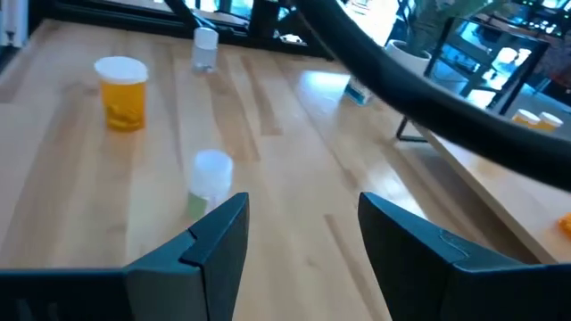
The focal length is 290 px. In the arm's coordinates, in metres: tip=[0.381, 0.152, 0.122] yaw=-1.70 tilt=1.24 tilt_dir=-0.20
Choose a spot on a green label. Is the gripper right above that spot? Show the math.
Green label: pixel (197, 205)
Going straight down, the gripper lands: below the image
Gap right in the image: about -0.061 m
Gap up in the image: about 0.090 m
Image right, in the arm's axes = (cos(yaw), sin(yaw)) = (cos(-1.70), sin(-1.70)) = (-0.129, -0.992)
Image up, in the arm's axes = (-sin(yaw), cos(yaw)) = (0.992, -0.129)
Move = gap right * image right + gap up * image up = -0.061 * (-0.129, -0.992) + 0.090 * (0.992, -0.129) = (0.097, 0.049) m
Goal = tip + move = (0.381, 0.152) + (0.097, 0.049) = (0.478, 0.201) m
Length of the move = sqrt(0.097^2 + 0.049^2) = 0.109 m
Lined up (within 0.02 m)? 0.109 >= 0.02, so no
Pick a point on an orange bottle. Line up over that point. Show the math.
Orange bottle: pixel (122, 92)
Going straight down, the gripper lands: below the image
Gap right in the image: about -0.161 m
Gap up in the image: about 0.195 m
Image right, in the arm's axes = (cos(yaw), sin(yaw)) = (cos(-1.70), sin(-1.70)) = (-0.129, -0.992)
Image up, in the arm's axes = (-sin(yaw), cos(yaw)) = (0.992, -0.129)
Move = gap right * image right + gap up * image up = -0.161 * (-0.129, -0.992) + 0.195 * (0.992, -0.129) = (0.214, 0.135) m
Goal = tip + move = (0.381, 0.152) + (0.214, 0.135) = (0.595, 0.287) m
Length of the move = sqrt(0.214^2 + 0.135^2) = 0.253 m
Already lined up (within 0.02 m)? 0.253 >= 0.02, so no
